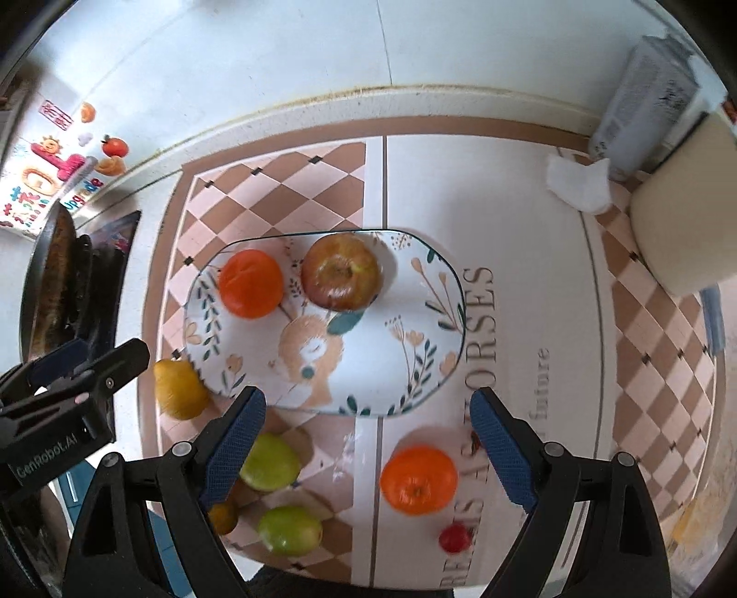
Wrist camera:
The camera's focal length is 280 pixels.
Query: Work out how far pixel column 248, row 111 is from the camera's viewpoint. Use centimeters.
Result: Somewhere near 28.6 cm.
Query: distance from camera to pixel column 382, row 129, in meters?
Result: Approximately 0.298 m.
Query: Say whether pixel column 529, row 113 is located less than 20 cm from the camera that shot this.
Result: no
